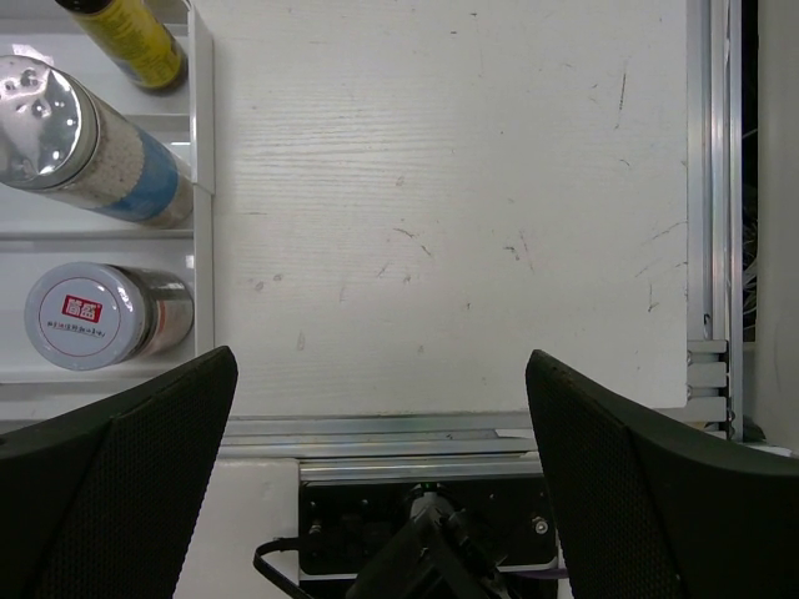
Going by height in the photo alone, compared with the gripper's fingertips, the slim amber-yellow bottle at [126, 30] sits higher.
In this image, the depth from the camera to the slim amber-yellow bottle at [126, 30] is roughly 11.3 inches.
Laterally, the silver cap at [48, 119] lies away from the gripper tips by 5.9 inches left.
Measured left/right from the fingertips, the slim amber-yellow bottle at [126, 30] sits 6.2 inches left.
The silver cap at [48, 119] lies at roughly 8.3 inches from the camera.
